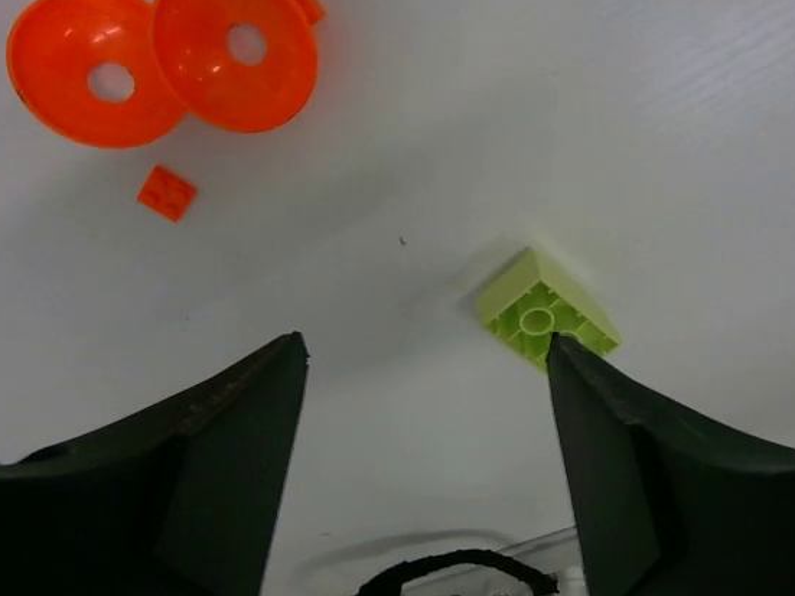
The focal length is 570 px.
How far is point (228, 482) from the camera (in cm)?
9.8
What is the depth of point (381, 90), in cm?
18.4
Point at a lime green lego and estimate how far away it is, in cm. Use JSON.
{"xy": [533, 302], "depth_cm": 20.7}
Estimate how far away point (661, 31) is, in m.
0.17
